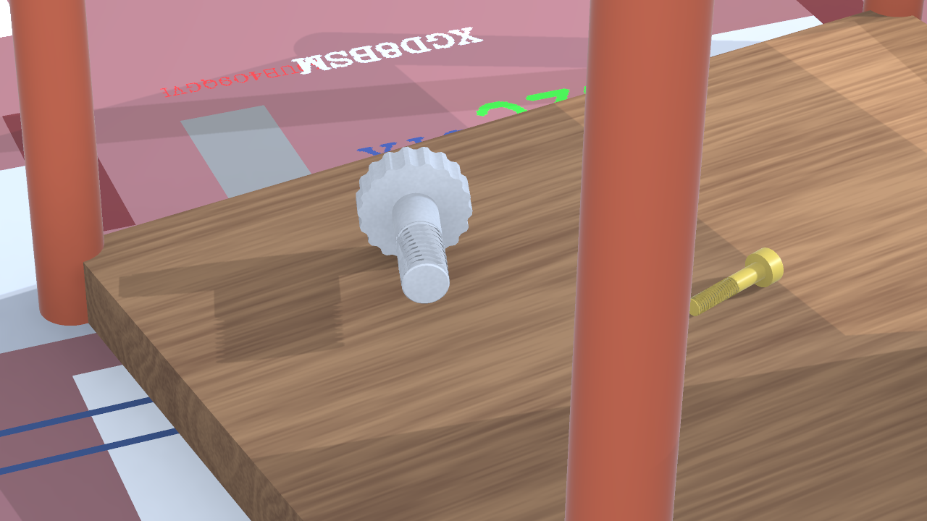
1. How much distance lies between the bolt seen at <754, 272> and the surface at <842, 197>, point to point?
1: 0.084 metres 2: 0.024 metres 3: 0.045 metres
3
2. Which of the surface at <747, 145> and the surface at <484, 383> is the camera farther from?
1: the surface at <747, 145> 2: the surface at <484, 383>
1
3. The surface at <842, 197> is how far from the camera?
1: 0.286 metres 2: 0.541 metres
2
4. Could you work out the distance between the surface at <2, 485> and the surface at <559, 400>?
1: 0.061 metres 2: 0.110 metres
2
5. Tell me how far into the scene the bolt seen at <754, 272> sits, measured from the camera.
1: 0.506 metres 2: 0.269 metres 3: 0.952 metres 4: 0.143 metres
1
6. What's the distance from my viewpoint to the surface at <656, 17>?
1: 0.516 metres 2: 0.161 metres 3: 0.925 metres 4: 0.288 metres
4
7. What's the z-distance of the surface at <431, 507> from the camera?
1: 0.130 metres 2: 0.196 metres 3: 0.297 metres 4: 0.449 metres
4
